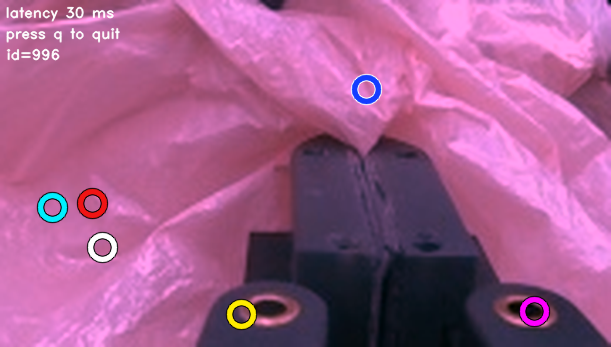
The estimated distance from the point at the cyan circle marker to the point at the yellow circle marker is 2.2 inches.
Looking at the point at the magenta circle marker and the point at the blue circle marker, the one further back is the point at the blue circle marker.
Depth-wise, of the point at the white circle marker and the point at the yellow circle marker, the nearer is the point at the yellow circle marker.
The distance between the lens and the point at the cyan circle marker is 4.4 inches.
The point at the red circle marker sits 4.3 inches from the camera.
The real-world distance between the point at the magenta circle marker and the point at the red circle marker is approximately 2.7 inches.
